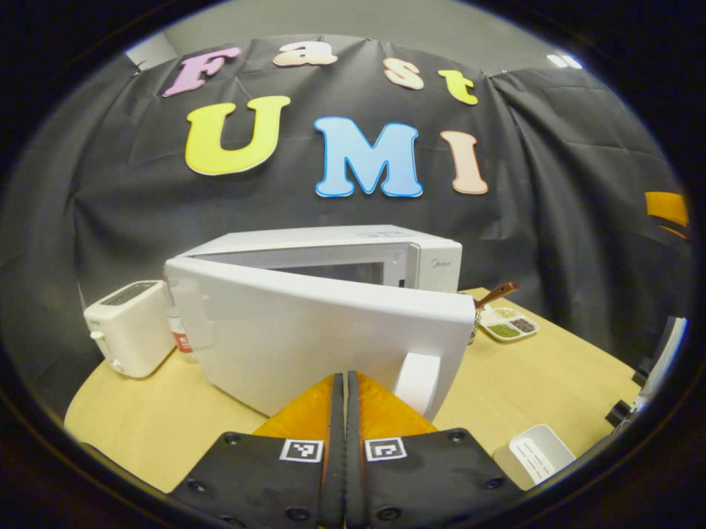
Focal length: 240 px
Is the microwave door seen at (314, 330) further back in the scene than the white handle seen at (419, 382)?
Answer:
Yes
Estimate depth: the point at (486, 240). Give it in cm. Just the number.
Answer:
80.2
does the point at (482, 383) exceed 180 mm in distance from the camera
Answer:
Yes
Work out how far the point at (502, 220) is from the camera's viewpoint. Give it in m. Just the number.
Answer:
0.814
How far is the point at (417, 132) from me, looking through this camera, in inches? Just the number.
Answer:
27.6
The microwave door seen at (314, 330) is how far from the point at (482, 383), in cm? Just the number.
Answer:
37.4
